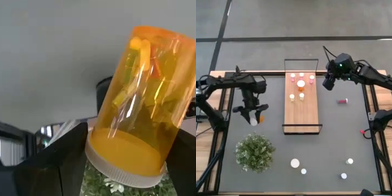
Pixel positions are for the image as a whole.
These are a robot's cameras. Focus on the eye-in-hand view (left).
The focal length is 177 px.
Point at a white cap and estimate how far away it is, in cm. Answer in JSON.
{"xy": [122, 159], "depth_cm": 7.5}
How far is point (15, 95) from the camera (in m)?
0.251
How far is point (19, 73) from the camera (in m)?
0.205
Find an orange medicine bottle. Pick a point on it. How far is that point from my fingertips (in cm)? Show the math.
Where the fingertips would meet: pixel (124, 130), depth: about 11.0 cm
Orange medicine bottle: pixel (153, 103), depth: about 7.5 cm
Ahead = object depth - fingertip depth = 7.5 - 11.0 = -3.5 cm
Right of the fingertips: about 0.9 cm
Down from the fingertips: about -1.7 cm
Distance = sqrt(ahead^2 + right^2 + down^2) = sqrt((-3.5)^2 + 0.9^2 + (-1.7)^2) = 4.0 cm
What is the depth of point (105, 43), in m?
0.187
